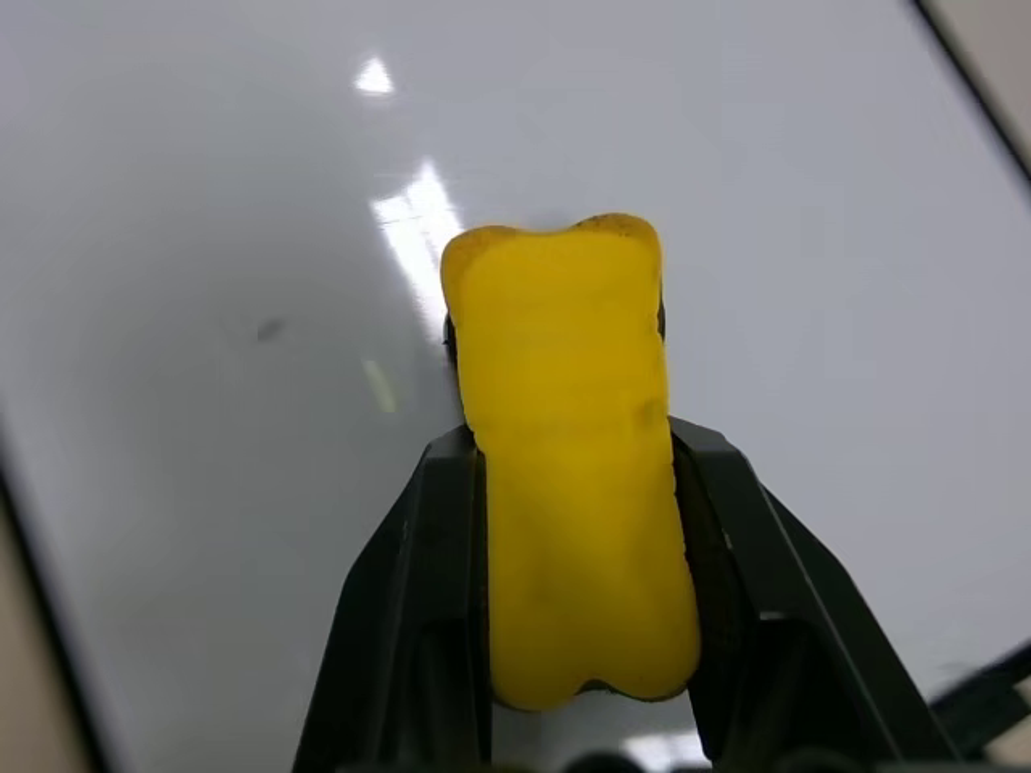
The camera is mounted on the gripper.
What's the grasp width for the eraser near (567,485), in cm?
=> About 2.4 cm.
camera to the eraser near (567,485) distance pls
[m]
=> About 0.078 m.
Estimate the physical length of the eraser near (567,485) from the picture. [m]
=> About 0.062 m.
